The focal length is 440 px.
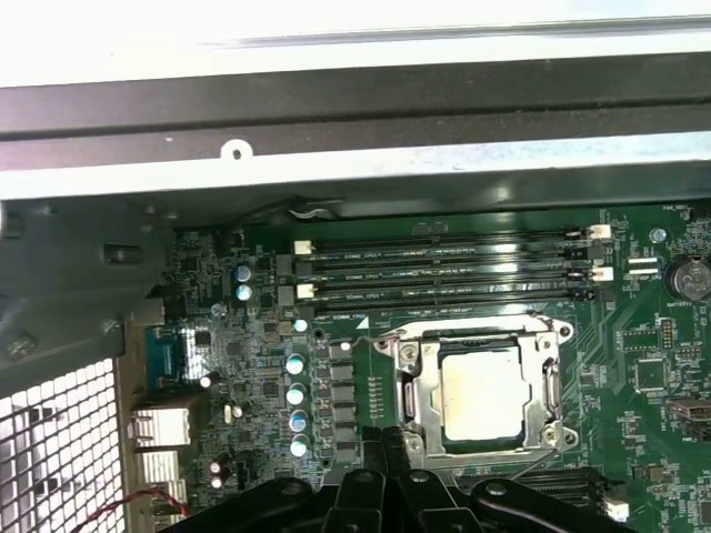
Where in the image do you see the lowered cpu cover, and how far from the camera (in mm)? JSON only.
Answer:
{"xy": [412, 390], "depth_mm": 218}

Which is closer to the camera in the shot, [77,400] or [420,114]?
[420,114]

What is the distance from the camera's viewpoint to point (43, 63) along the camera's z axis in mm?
241

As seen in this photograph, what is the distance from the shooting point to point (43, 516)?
5.49 inches

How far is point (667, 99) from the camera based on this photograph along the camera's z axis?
0.07m

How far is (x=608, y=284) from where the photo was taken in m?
0.21

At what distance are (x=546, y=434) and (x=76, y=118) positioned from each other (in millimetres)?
231

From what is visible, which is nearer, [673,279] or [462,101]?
[462,101]

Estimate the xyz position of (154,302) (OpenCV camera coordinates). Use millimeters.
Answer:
(-91, 14, 197)

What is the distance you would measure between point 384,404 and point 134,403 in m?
0.12

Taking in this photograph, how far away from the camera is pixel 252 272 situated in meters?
0.22

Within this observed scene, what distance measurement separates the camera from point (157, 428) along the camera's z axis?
0.19 meters

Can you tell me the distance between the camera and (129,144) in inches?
2.90

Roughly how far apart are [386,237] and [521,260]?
0.07 metres

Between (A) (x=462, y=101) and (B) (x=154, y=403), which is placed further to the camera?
(B) (x=154, y=403)

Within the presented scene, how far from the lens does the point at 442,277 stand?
0.22 m

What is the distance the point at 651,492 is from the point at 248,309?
0.757ft

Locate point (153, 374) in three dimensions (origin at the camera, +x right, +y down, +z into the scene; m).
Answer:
(-0.098, 0.050, 0.213)
